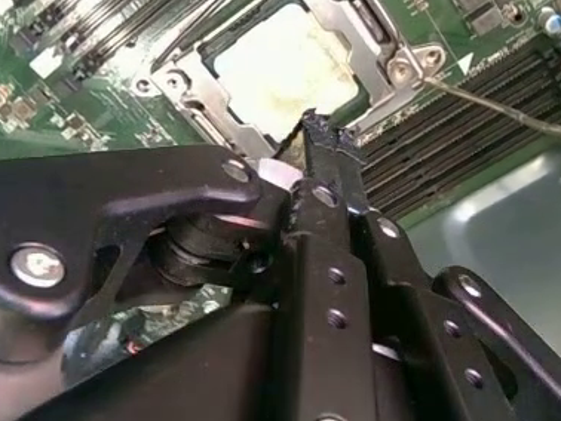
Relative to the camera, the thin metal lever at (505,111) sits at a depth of 22.7 centimeters.
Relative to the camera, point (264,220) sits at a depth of 11.3 centimeters.
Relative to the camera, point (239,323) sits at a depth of 8.3 centimeters.
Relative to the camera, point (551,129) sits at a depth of 22.9 centimeters.
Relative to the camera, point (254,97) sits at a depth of 21.7 centimeters.
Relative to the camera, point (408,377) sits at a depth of 8.9 centimeters.
